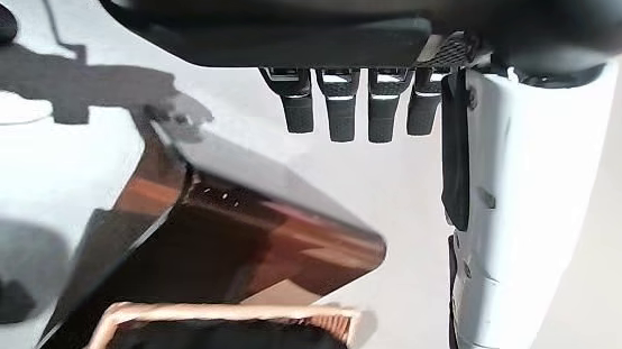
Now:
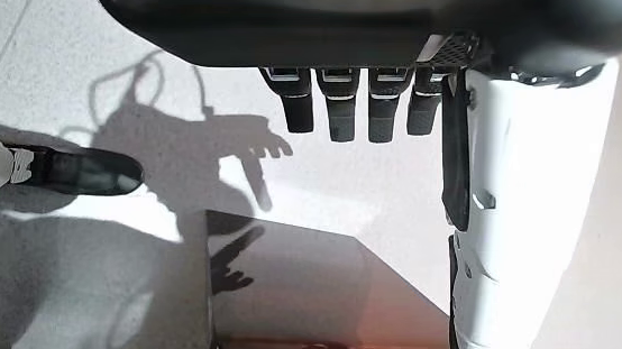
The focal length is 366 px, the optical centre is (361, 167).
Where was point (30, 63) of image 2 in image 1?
out of view
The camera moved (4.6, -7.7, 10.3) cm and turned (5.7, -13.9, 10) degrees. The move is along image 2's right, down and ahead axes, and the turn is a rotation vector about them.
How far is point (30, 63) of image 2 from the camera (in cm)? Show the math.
Same point in image 1: out of view, so can't triangulate
Depth by eye ≈ 52.9 cm
